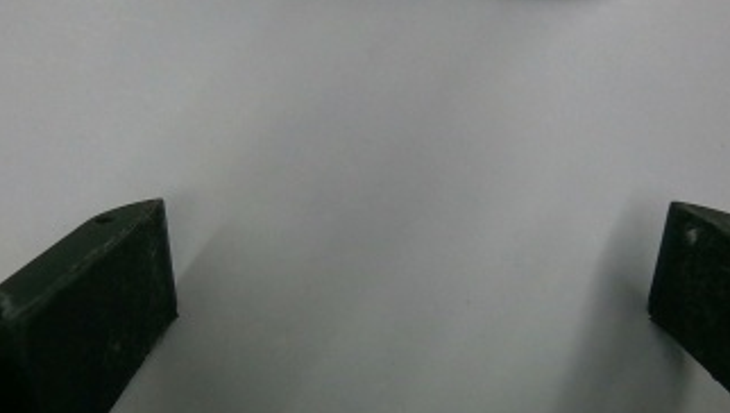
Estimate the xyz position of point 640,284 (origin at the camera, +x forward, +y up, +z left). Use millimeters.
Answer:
(97, -15, -54)

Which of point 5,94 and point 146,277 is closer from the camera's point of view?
point 146,277

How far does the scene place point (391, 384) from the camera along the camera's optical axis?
92 mm

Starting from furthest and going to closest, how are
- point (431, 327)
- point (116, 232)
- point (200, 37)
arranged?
point (200, 37), point (431, 327), point (116, 232)

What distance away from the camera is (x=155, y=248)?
78mm

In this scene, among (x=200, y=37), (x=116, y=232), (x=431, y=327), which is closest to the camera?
(x=116, y=232)

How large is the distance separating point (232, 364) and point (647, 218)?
0.088 m

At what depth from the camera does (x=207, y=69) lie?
0.377ft

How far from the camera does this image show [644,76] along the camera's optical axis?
0.372 feet

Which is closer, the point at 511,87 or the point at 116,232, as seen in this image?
the point at 116,232

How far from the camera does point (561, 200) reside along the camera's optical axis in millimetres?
103

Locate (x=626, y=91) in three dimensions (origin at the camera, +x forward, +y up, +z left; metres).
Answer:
(0.112, 0.027, -0.061)

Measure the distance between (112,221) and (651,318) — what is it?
0.319 feet

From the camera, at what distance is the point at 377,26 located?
11.8cm

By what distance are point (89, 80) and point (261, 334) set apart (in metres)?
0.073

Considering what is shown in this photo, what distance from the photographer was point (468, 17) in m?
0.119

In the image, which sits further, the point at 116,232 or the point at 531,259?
the point at 531,259

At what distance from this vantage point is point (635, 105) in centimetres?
11.1

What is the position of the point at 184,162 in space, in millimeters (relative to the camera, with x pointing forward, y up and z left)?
(107, 10, 39)

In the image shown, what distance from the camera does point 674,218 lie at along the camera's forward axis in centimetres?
8.1

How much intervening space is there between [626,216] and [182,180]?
0.094 m

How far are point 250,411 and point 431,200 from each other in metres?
0.053
